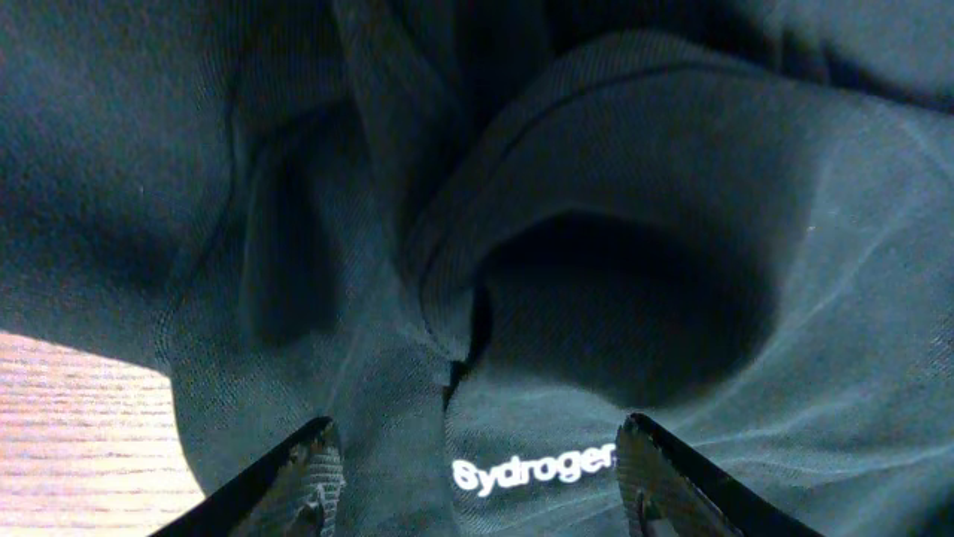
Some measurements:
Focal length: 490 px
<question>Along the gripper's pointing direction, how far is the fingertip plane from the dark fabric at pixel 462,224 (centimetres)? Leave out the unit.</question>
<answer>1.9</answer>
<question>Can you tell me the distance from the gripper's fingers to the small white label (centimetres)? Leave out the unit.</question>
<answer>4.9</answer>
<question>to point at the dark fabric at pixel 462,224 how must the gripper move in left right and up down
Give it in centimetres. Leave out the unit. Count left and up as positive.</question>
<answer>[0.3, 3.8]</answer>
